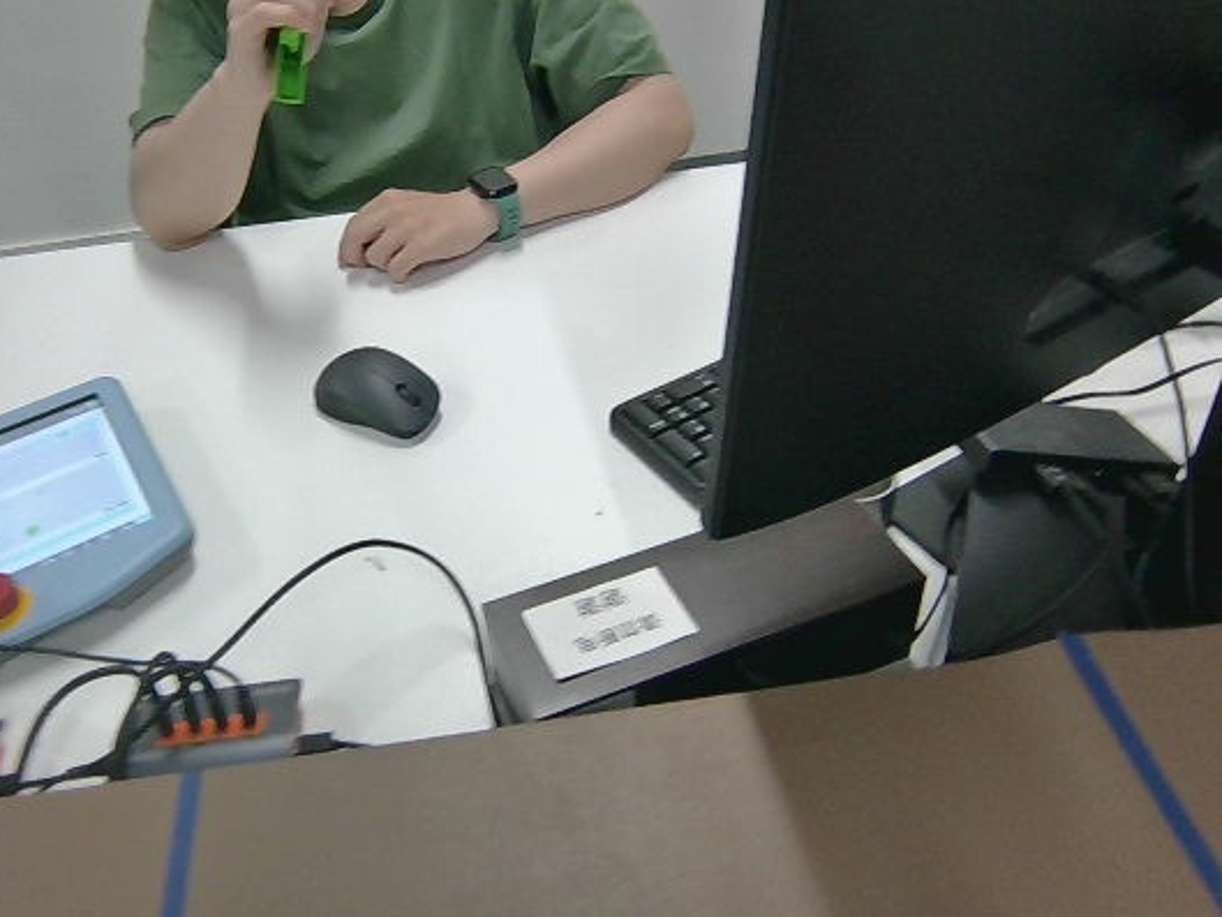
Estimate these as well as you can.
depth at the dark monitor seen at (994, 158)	425 mm
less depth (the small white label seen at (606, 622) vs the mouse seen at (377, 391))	the small white label
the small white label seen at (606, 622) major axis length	80 mm
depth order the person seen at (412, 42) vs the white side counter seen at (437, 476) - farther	the person
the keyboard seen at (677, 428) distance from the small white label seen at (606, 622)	223 mm
